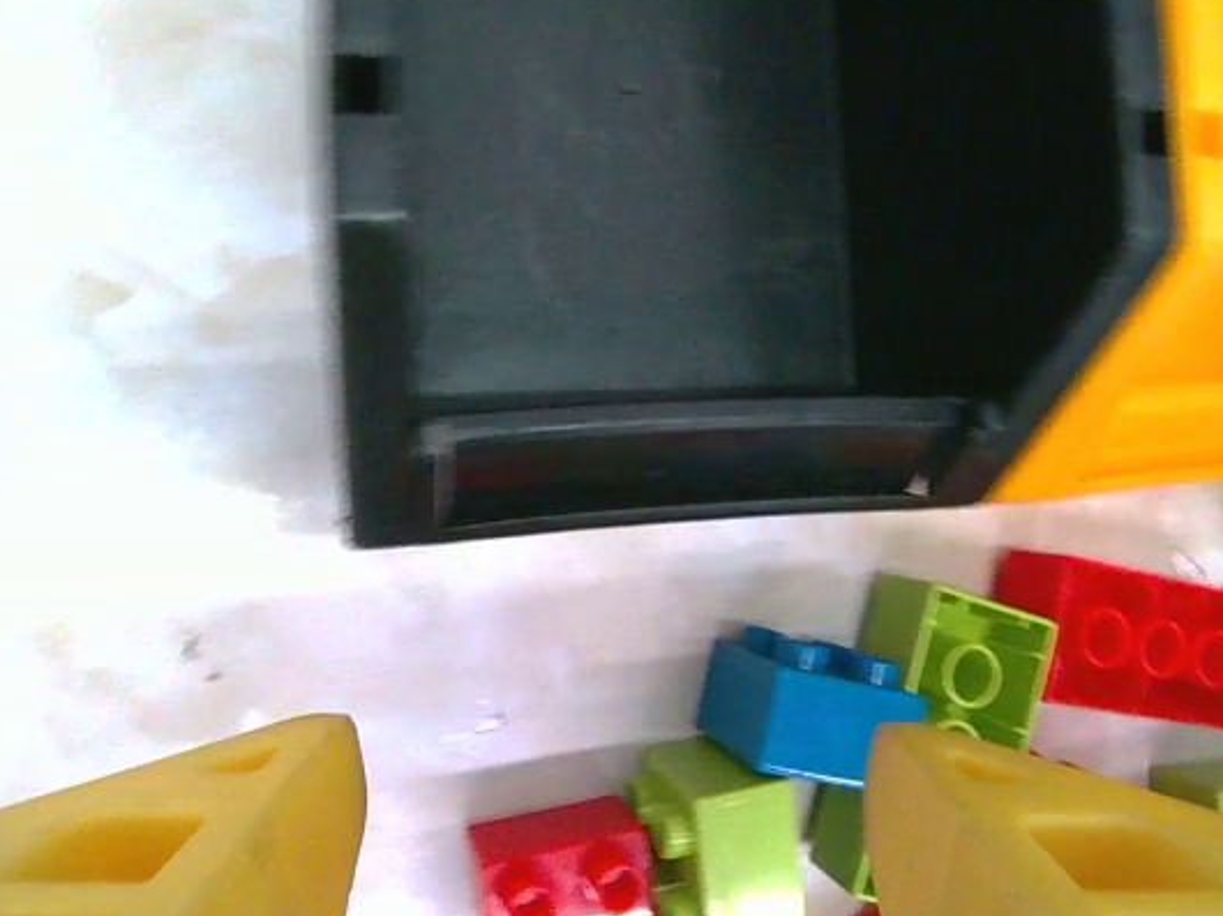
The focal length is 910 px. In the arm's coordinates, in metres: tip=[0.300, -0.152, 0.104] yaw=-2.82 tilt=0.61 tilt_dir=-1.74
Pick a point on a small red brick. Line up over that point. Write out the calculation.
Small red brick: pixel (566, 889)
Spot straight below the gripper: (468, 640)
Offset right in the image ≈ 0.016 m
Offset up in the image ≈ -0.043 m
Image right, in the arm's axes = (cos(yaw), sin(yaw)) = (cos(-2.82), sin(-2.82)) = (-0.949, -0.316)
Image up, in the arm's axes = (-sin(yaw), cos(yaw)) = (0.316, -0.949)
Move = offset right × image right + offset up × image up = 0.016 × (-0.949, -0.316) + (-0.043) × (0.316, -0.949) = (-0.029, 0.036) m
Target = tip + move = (0.300, -0.152) + (-0.029, 0.036) = (0.271, -0.116) m
Distance to move = √((-0.029)² + 0.036²) = 0.046 m
Lined up before the move (within 0.02 m)? 0.046 ≥ 0.02, so no
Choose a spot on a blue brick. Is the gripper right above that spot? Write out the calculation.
Blue brick: pixel (797, 707)
Spot straight below the gripper: (468, 640)
Offset right in the image ≈ 0.055 m
Offset up in the image ≈ -0.010 m
Image right, in the arm's axes = (cos(yaw), sin(yaw)) = (cos(-2.82), sin(-2.82)) = (-0.949, -0.316)
Image up, in the arm's axes = (-sin(yaw), cos(yaw)) = (0.316, -0.949)
Move = offset right × image right + offset up × image up = 0.055 × (-0.949, -0.316) + (-0.010) × (0.316, -0.949) = (-0.055, -0.008) m
Target = tip + move = (0.300, -0.152) + (-0.055, -0.008) = (0.245, -0.160) m
Distance to move = √((-0.055)² + (-0.008)²) = 0.056 m
Lined up (within 0.02 m)? 0.056 ≥ 0.02, so no
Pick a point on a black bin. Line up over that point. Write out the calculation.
Black bin: pixel (374, 335)
Spot straight below the gripper: (468, 640)
Offset right in the image ≈ -0.023 m
Offset up in the image ≈ 0.048 m
Image right, in the arm's axes = (cos(yaw), sin(yaw)) = (cos(-2.82), sin(-2.82)) = (-0.949, -0.316)
Image up, in the arm's axes = (-sin(yaw), cos(yaw)) = (0.316, -0.949)
Move = offset right × image right + offset up × image up = -0.023 × (-0.949, -0.316) + 0.048 × (0.316, -0.949) = (0.037, -0.038) m
Target = tip + move = (0.300, -0.152) + (0.037, -0.038) = (0.337, -0.190) m
Distance to move = √(0.037² + (-0.038)²) = 0.053 m
Lined up before the move (within 0.02 m)? 0.053 ≥ 0.02, so no
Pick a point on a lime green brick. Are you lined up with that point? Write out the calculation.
Lime green brick: pixel (721, 854)
Spot straight below the gripper: (468, 640)
Offset right in the image ≈ 0.040 m
Offset up in the image ≈ -0.034 m
Image right, in the arm's axes = (cos(yaw), sin(yaw)) = (cos(-2.82), sin(-2.82)) = (-0.949, -0.316)
Image up, in the arm's axes = (-sin(yaw), cos(yaw)) = (0.316, -0.949)
Move = offset right × image right + offset up × image up = 0.040 × (-0.949, -0.316) + (-0.034) × (0.316, -0.949) = (-0.049, 0.020) m
Target = tip + move = (0.300, -0.152) + (-0.049, 0.020) = (0.251, -0.132) m
Distance to move = √((-0.049)² + 0.020²) = 0.053 m
Lined up (within 0.02 m)? 0.053 ≥ 0.02, so no
